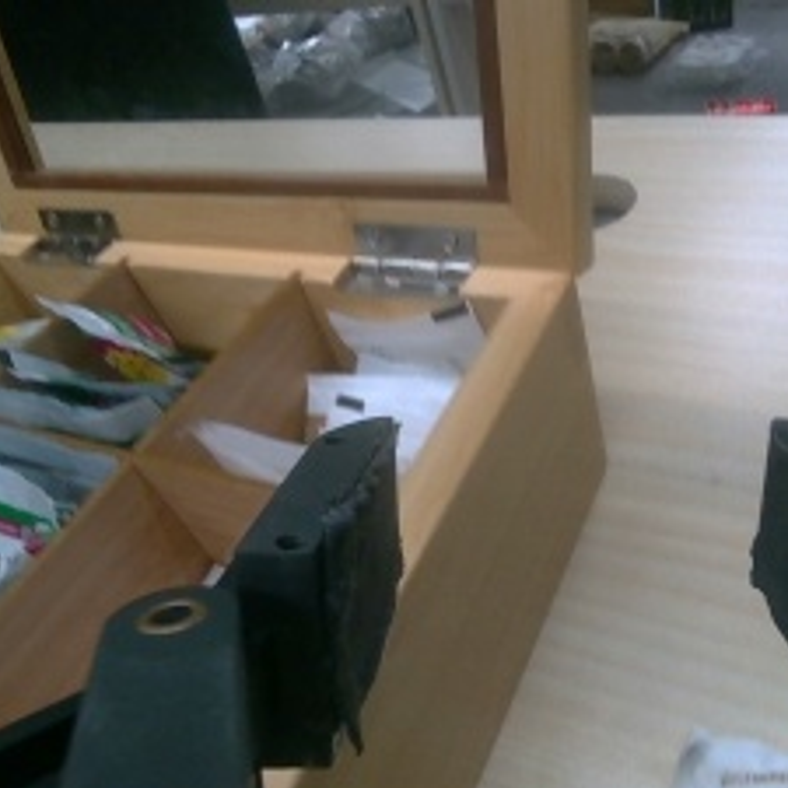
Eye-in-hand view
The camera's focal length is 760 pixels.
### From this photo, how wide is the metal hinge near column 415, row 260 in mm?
17 millimetres

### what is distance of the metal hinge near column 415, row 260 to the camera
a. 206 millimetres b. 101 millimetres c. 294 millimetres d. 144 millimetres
a.

